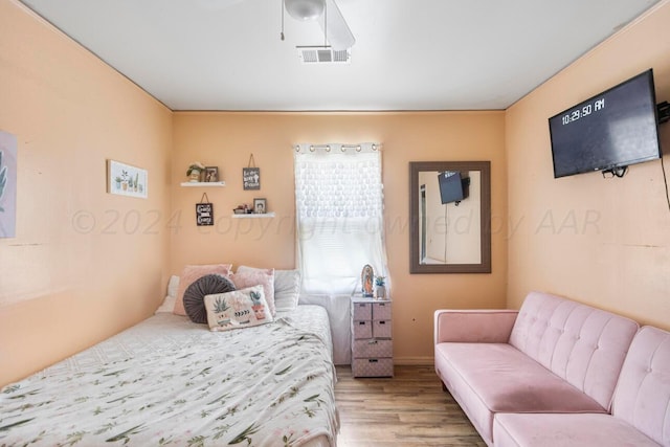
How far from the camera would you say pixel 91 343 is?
2301 millimetres

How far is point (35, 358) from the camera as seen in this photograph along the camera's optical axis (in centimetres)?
187

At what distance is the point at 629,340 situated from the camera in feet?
5.85

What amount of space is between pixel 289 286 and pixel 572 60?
288 centimetres

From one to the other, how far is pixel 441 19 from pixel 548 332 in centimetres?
215

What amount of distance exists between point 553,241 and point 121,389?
308cm

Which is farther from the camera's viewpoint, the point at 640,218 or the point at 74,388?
the point at 640,218

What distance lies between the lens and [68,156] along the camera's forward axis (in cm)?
211

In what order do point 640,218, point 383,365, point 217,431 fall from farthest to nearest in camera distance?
point 383,365 → point 640,218 → point 217,431

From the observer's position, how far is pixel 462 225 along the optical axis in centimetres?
343

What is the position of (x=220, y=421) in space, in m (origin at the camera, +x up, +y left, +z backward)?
(-0.79, 0.46, -1.33)

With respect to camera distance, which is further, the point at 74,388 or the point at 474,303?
the point at 474,303

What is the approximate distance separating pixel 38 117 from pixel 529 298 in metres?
3.54

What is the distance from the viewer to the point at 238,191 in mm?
3443

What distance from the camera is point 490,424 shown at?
1805mm

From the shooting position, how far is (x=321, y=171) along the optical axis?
3447 mm

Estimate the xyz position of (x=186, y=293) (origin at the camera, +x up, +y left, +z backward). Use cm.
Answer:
(-57, 120, -272)

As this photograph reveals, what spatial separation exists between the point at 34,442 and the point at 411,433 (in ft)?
6.65

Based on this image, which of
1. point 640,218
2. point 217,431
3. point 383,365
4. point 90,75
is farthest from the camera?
point 383,365

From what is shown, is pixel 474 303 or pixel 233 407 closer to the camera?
pixel 233 407

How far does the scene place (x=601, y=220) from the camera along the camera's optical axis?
2.23 metres

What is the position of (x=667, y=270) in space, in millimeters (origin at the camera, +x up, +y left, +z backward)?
(-250, -1762, -1780)

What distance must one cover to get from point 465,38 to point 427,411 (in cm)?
264
